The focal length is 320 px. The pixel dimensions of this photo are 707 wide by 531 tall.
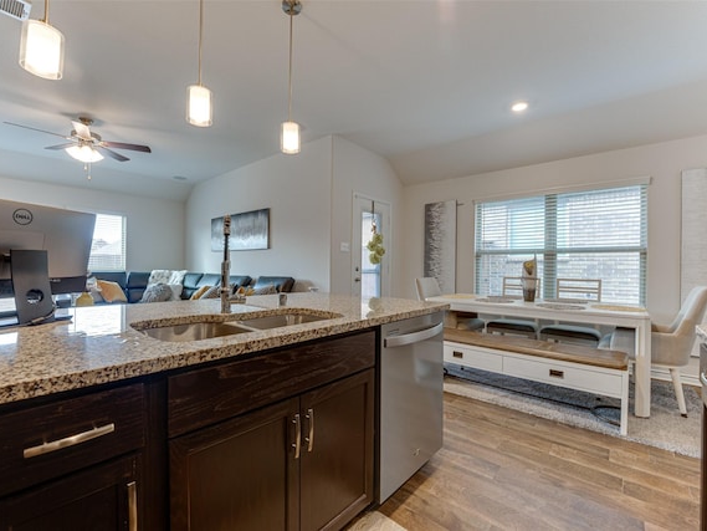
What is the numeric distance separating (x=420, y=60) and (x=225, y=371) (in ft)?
8.97

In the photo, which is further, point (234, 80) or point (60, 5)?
point (234, 80)

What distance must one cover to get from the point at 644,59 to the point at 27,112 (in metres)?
5.87

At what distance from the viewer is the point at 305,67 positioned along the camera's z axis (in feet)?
8.78

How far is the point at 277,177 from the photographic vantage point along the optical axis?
16.0 feet

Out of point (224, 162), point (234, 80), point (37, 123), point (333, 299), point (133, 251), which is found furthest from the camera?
point (133, 251)

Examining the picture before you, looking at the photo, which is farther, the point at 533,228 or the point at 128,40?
the point at 533,228

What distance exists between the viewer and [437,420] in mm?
1797

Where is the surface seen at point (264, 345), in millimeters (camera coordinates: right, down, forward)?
(-263, 233, 937)

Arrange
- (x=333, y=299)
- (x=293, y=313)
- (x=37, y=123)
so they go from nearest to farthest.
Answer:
1. (x=293, y=313)
2. (x=333, y=299)
3. (x=37, y=123)

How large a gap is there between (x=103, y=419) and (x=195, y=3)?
8.00 feet

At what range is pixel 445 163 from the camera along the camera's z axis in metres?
4.67

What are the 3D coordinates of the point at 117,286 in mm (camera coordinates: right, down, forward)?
(-3588, 321, 4835)

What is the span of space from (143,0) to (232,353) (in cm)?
242

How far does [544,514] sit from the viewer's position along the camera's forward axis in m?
1.47

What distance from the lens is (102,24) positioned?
86.4 inches

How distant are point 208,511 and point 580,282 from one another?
4490mm

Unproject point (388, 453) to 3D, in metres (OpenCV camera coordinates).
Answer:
(0.16, 0.85, 1.46)

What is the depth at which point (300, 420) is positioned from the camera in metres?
1.07

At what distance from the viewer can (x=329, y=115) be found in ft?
11.6

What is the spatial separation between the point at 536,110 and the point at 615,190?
4.54 feet

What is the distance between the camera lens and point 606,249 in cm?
375
